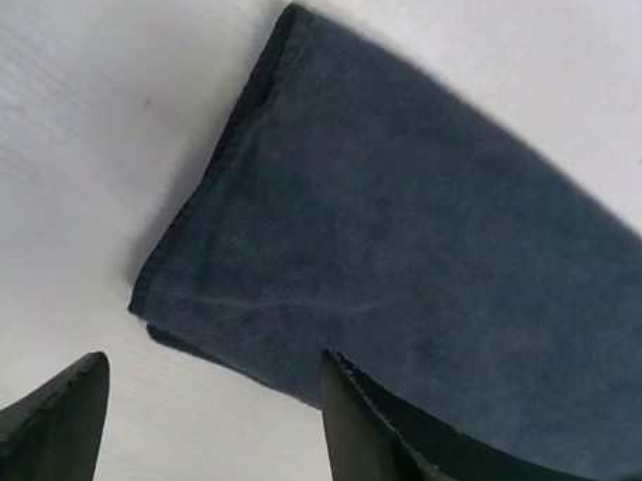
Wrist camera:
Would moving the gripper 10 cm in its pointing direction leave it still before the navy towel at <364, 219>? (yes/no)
No
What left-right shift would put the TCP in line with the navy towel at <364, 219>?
5.5 cm to the right
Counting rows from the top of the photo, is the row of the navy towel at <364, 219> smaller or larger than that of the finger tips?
Smaller
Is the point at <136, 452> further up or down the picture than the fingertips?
Down
